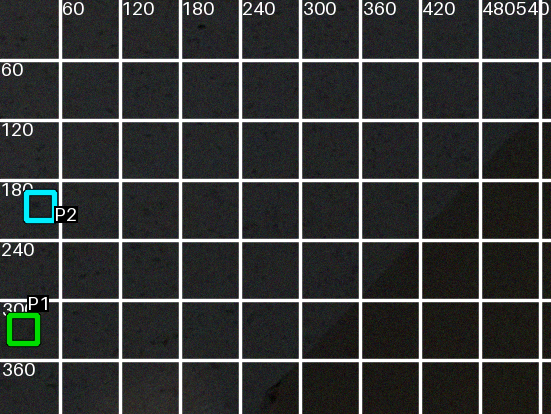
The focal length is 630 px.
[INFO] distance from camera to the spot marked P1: 214 mm
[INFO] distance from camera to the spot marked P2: 238 mm
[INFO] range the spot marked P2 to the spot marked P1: 48 mm
